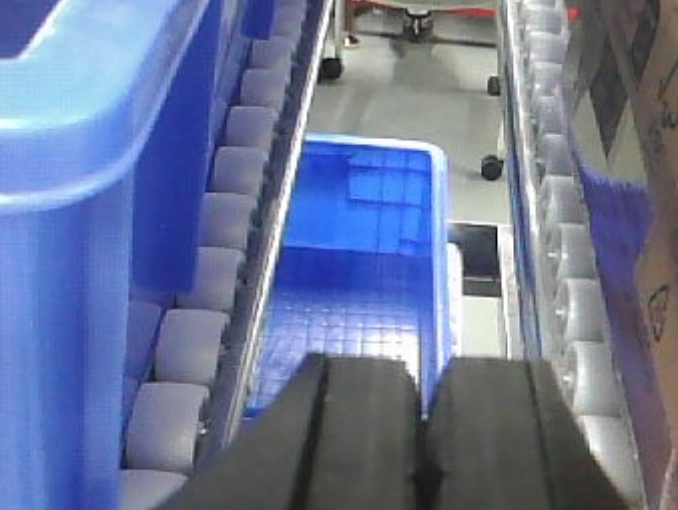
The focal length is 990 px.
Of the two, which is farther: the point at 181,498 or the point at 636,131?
the point at 636,131

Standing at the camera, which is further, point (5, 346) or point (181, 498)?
point (5, 346)

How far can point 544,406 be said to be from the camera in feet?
0.338

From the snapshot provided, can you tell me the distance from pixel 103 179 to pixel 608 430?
274 mm

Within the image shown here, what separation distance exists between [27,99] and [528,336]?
13.56 inches

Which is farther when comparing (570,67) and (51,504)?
(570,67)

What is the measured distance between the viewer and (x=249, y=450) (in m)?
0.094

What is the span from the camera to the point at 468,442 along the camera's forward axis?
0.317ft

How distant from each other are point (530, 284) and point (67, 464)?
288mm

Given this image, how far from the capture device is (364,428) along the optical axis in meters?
0.102

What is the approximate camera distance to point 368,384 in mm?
110

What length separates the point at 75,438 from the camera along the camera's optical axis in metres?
0.236

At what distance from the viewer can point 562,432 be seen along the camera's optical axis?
9.8cm

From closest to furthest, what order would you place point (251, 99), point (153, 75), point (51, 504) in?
1. point (153, 75)
2. point (51, 504)
3. point (251, 99)

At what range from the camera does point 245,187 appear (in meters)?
0.463

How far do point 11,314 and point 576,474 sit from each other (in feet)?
0.383

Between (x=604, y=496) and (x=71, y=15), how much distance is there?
114 millimetres

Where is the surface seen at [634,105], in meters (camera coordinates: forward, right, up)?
(0.389, 0.118, 0.060)

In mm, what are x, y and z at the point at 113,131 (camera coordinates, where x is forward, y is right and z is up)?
(149, -33, 18)

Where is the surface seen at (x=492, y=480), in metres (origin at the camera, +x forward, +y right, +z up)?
(0.091, 0.014, -0.021)

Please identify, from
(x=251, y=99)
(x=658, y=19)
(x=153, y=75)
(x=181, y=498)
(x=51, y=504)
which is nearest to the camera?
(x=181, y=498)

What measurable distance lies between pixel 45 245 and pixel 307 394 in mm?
81

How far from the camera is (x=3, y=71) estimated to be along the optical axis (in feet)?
0.480
